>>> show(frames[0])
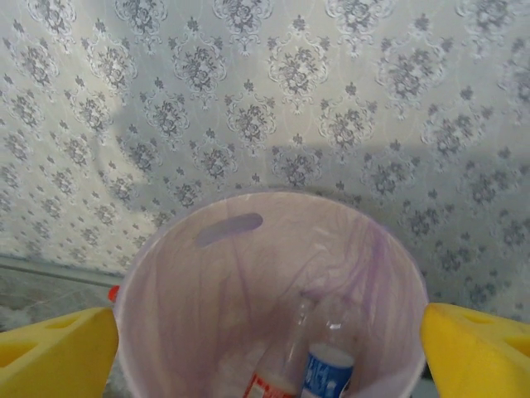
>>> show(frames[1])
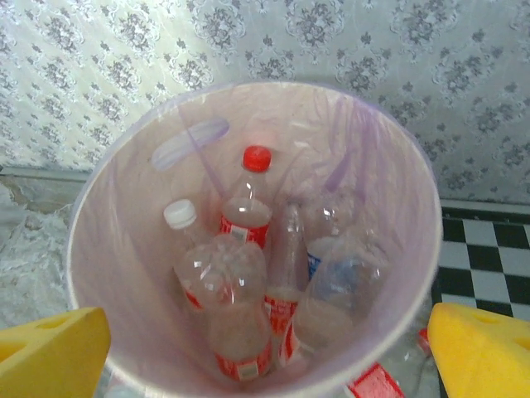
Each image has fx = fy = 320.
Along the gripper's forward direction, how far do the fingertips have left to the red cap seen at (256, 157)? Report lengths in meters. 0.261 metres
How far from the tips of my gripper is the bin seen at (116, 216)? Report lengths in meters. 0.229 metres
